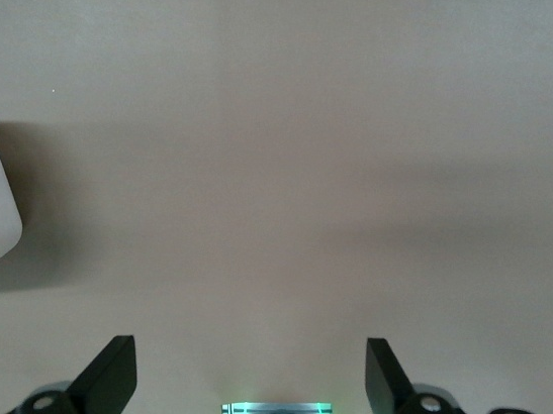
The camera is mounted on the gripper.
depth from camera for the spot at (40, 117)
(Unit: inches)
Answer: about 20.9 in
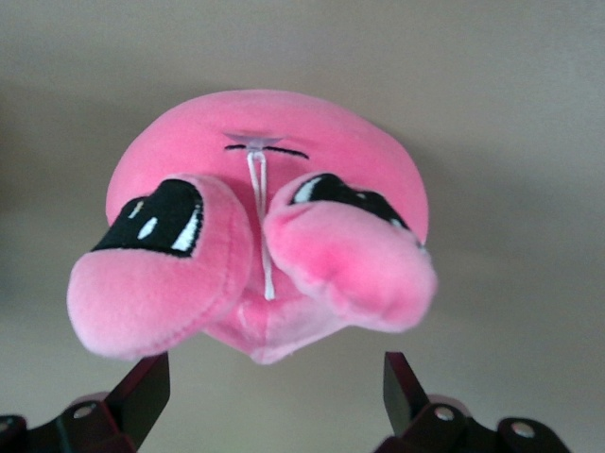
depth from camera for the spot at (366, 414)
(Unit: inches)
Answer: about 15.0 in
